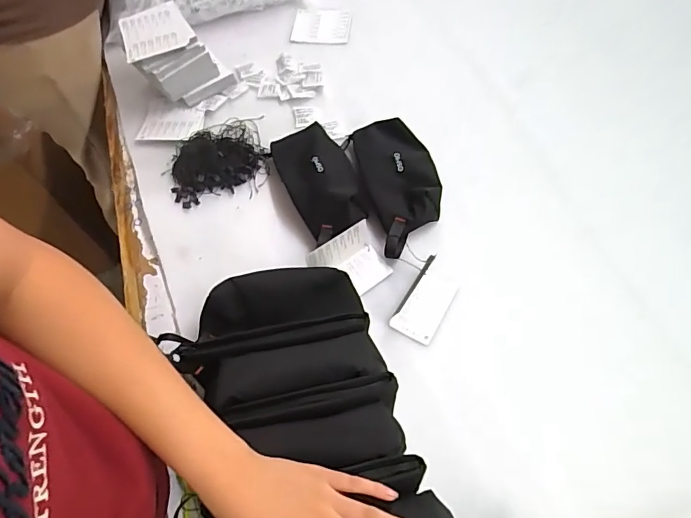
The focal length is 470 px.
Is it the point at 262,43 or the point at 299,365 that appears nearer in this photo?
the point at 299,365

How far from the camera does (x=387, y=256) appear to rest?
59.7cm

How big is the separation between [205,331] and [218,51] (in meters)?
0.604

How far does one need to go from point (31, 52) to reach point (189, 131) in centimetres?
29.7

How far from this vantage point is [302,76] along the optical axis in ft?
2.572

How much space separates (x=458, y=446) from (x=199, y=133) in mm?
561

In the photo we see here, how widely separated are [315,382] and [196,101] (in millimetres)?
529

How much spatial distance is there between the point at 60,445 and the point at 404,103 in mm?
702

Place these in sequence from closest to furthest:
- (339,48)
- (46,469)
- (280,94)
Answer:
(46,469), (280,94), (339,48)

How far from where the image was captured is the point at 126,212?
0.665 meters

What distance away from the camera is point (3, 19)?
70.6 centimetres

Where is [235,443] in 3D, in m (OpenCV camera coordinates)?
(-0.085, 0.144, 0.357)

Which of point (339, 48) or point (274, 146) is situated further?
point (339, 48)

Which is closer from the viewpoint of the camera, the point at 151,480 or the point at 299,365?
the point at 151,480

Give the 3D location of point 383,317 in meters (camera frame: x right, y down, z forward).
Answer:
(0.046, 0.071, 0.565)

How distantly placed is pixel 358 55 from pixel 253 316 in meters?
0.553

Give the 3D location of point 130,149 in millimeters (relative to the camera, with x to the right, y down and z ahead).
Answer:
(-338, -173, 728)

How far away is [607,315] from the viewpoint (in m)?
0.610

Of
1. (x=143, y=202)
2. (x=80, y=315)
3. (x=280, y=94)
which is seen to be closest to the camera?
(x=80, y=315)

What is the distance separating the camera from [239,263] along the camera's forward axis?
0.591m

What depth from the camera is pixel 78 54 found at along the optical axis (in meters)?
0.785

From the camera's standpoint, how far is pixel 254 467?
0.357 m

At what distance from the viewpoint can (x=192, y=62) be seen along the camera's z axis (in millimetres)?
732
